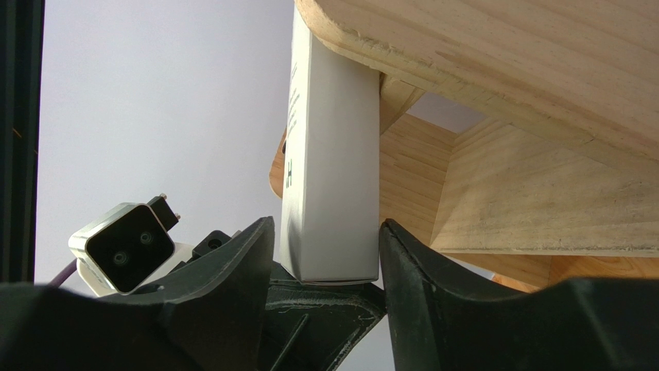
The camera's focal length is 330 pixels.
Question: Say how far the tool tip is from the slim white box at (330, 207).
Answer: 0.019 meters

